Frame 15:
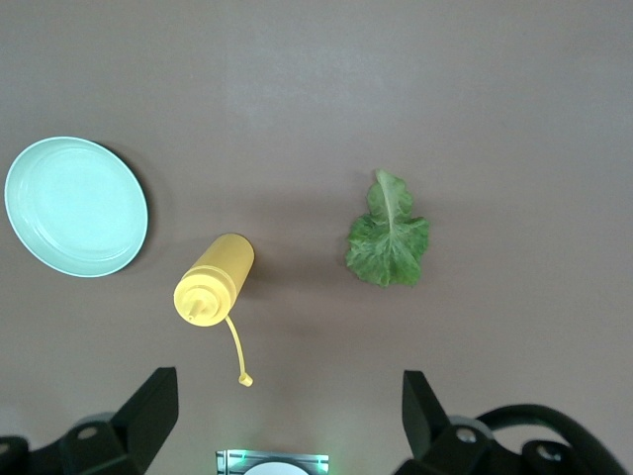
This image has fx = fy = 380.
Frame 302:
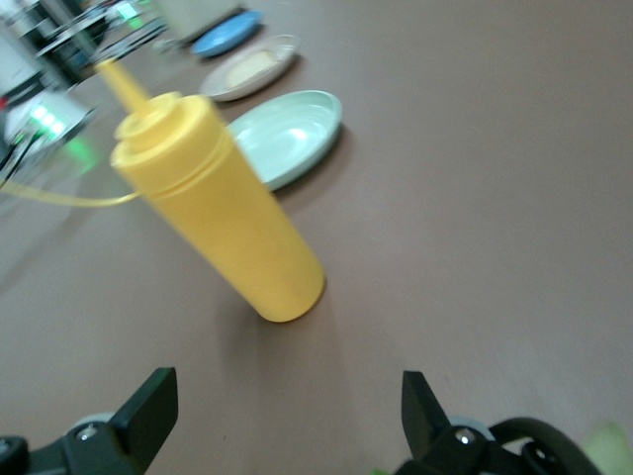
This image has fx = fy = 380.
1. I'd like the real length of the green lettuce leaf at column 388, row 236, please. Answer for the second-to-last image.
Based on the photo, the length of the green lettuce leaf at column 388, row 236 is estimated at 15.4 cm.
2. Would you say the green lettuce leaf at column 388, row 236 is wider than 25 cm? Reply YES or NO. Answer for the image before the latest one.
NO
